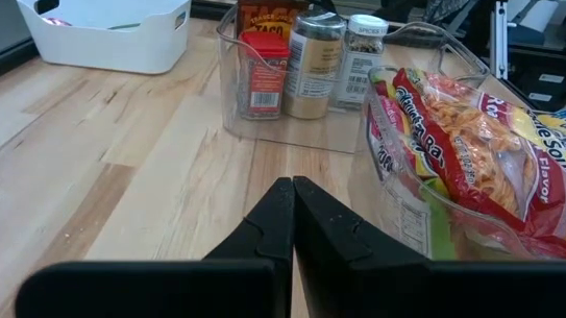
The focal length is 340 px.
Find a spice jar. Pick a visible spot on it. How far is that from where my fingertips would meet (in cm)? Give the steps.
Where the fingertips would meet: at (296, 192), depth ≈ 11.0 cm
Spice jar: at (319, 26), depth ≈ 34.5 cm
Forward = object depth - fingertip depth = 34.5 - 11.0 = 23.5 cm
Right of the fingertips ≈ 4.6 cm
Down from the fingertips ≈ -12.9 cm
Total distance = √(forward² + right² + down²) = √(23.5² + 4.6² + (-12.9)²) = 27.2 cm
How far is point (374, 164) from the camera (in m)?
0.227
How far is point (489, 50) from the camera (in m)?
0.639
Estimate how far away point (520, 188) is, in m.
0.168
